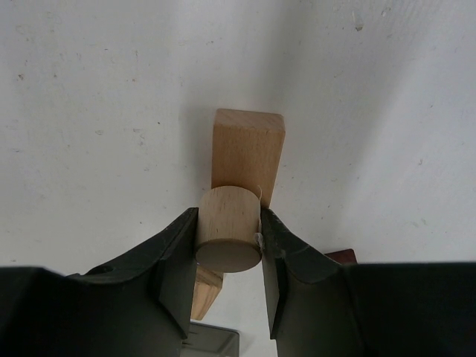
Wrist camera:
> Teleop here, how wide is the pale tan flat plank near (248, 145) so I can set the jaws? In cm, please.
3.0 cm
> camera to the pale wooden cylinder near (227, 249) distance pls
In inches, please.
4.8 in
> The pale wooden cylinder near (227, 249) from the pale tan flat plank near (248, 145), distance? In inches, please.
1.7 in
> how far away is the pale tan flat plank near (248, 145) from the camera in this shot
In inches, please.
4.8 in
